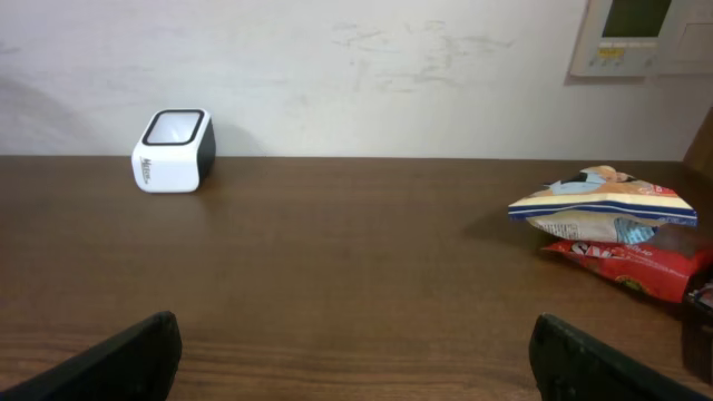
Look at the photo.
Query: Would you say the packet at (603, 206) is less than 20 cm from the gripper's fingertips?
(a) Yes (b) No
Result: b
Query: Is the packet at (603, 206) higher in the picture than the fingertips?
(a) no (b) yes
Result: b
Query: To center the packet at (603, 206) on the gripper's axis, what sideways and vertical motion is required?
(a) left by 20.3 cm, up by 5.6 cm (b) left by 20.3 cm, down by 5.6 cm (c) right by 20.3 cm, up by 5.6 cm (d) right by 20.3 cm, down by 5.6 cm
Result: d
